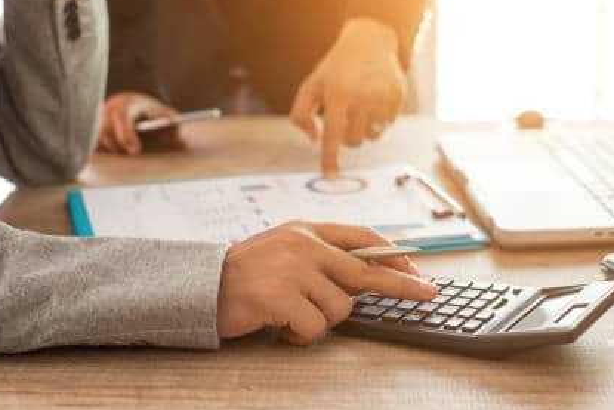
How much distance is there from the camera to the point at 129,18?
1.72 meters

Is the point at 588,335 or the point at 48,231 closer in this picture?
the point at 588,335

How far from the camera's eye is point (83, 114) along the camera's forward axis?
4.30ft

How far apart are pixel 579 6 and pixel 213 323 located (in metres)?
2.63

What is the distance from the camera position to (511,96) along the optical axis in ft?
10.5

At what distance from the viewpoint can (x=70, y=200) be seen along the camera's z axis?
46.2 inches

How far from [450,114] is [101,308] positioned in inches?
101

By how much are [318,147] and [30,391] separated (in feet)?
2.65

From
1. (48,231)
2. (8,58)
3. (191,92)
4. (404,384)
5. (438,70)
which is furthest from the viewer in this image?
(438,70)

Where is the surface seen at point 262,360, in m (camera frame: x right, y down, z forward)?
(-0.03, 0.11, 0.72)

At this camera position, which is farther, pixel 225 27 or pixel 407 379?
pixel 225 27

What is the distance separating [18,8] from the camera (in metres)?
1.21

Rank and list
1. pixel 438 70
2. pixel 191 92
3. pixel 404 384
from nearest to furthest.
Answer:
pixel 404 384 < pixel 191 92 < pixel 438 70

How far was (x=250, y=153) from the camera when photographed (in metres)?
1.40

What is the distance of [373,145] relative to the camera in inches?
55.6

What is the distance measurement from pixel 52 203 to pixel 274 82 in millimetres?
819

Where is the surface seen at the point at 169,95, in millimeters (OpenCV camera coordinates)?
(-251, -200, 1767)

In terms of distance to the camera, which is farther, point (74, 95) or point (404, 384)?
point (74, 95)

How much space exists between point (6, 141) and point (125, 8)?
47cm

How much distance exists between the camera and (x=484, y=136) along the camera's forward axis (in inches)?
51.2

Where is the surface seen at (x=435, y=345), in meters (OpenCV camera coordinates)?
(0.10, 0.10, 0.73)

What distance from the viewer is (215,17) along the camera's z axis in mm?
1854

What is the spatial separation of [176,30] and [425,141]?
23.5 inches
